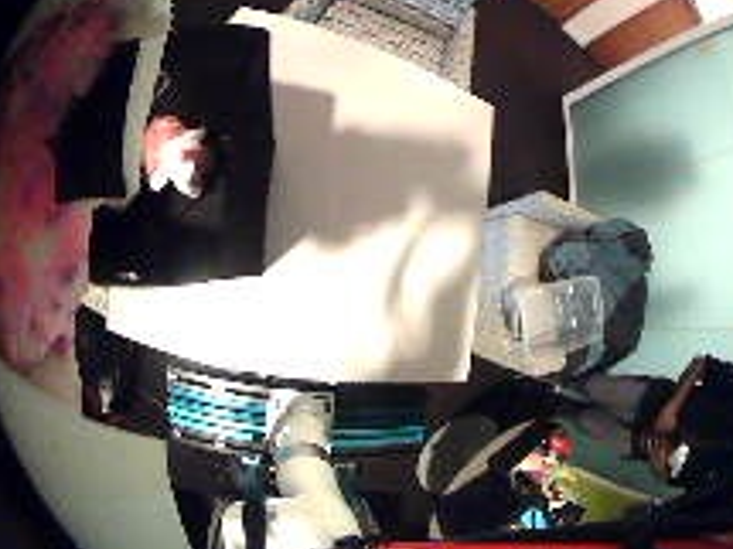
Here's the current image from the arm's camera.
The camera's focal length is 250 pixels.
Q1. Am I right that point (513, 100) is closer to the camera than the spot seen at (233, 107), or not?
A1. No.

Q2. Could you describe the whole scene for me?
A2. A large, pale flat surface with shadows across it fills the middle of a cluttered, blurry view, with a black object beside it on the left. To the right, a clear plastic item and a dark grey-blue bundle sit in front of a pale blue-green panel. Along the bottom are some bright blue stripes, a pale object and a jumble of colourful items.

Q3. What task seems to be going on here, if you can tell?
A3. Unclear; no obvious task is visible

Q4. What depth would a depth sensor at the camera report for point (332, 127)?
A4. 20.2 inches.

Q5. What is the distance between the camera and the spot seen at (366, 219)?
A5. 21.0 inches.

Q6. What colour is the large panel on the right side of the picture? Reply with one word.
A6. Turquoise

